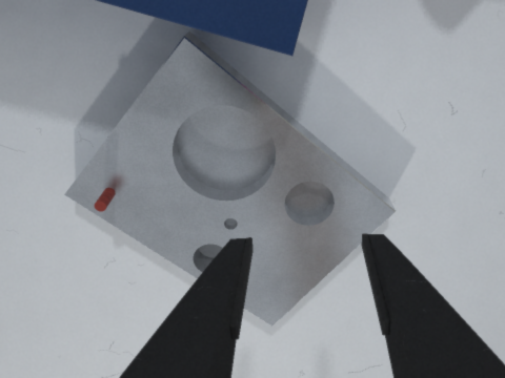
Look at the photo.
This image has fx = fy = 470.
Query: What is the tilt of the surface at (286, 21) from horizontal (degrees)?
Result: 0
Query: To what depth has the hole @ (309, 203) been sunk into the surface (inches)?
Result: 0.3
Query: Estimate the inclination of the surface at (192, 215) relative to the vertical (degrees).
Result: 90
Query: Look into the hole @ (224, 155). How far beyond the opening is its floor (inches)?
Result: 0.4
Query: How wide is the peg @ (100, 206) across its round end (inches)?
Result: 0.2
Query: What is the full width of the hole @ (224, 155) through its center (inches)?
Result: 1.7
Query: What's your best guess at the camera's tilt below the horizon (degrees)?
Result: 64
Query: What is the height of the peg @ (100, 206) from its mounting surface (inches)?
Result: 0.5
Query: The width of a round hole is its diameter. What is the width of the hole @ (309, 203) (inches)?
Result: 0.9
